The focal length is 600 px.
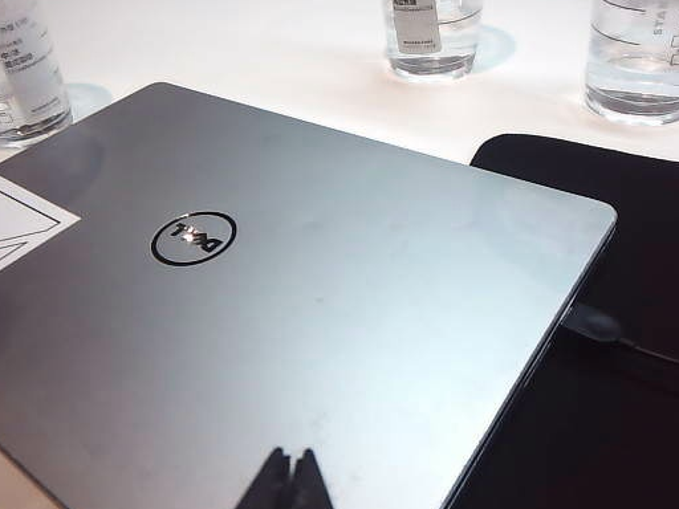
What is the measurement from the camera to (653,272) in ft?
0.866

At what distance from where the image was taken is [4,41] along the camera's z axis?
1.207 feet

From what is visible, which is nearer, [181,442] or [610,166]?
[181,442]

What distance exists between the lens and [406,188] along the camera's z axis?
0.983 ft

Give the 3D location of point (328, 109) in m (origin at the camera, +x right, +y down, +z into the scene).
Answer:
(-0.008, -0.102, 0.421)

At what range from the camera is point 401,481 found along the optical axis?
0.187 meters

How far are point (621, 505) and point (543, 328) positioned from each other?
63 millimetres

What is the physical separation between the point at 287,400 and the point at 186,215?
0.128 meters

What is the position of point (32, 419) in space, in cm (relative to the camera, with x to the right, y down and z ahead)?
(-10.9, 5.9, 21.9)

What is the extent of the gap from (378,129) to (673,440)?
25.3 centimetres

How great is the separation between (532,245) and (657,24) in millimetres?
165

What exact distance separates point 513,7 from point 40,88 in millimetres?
396

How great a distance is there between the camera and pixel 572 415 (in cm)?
21.6

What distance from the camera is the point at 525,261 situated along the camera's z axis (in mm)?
253

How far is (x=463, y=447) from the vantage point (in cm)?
19.3

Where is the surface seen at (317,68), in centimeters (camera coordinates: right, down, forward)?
(-1.7, -14.8, 47.7)

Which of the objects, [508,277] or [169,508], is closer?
[169,508]

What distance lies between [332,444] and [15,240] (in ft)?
0.658

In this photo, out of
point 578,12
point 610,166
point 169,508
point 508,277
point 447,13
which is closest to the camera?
point 169,508

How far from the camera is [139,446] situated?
206mm

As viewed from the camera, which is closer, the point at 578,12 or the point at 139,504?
the point at 139,504

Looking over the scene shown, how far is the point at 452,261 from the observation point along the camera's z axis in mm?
257

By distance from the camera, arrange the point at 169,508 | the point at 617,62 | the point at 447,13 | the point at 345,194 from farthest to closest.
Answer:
the point at 447,13 → the point at 617,62 → the point at 345,194 → the point at 169,508
